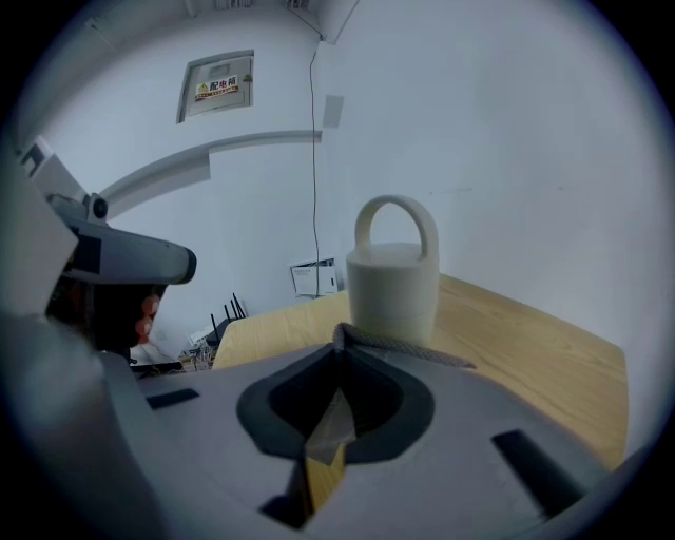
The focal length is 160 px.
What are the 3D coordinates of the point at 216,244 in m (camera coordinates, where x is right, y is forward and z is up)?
(-0.740, 0.828, 0.127)

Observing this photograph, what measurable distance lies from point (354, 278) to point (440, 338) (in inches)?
9.22

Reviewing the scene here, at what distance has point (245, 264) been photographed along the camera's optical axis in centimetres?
85.7

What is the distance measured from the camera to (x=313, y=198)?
0.910 m

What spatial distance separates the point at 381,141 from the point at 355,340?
2.287ft

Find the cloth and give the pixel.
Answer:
(406, 347)

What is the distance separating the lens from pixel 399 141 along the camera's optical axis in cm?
44.5

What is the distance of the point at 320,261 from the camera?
1010 mm

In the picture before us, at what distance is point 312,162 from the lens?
846 mm

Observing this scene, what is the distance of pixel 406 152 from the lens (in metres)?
0.436

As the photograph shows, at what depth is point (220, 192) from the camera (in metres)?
0.717

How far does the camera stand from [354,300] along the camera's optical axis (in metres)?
0.094

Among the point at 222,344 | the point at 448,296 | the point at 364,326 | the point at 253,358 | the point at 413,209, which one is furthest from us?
the point at 448,296

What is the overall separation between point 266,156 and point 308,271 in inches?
28.16

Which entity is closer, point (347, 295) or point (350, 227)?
point (347, 295)

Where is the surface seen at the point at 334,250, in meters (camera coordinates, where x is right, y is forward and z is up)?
(-0.022, 1.028, 0.095)

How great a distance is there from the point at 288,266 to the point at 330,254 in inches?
10.97

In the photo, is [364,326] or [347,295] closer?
[364,326]
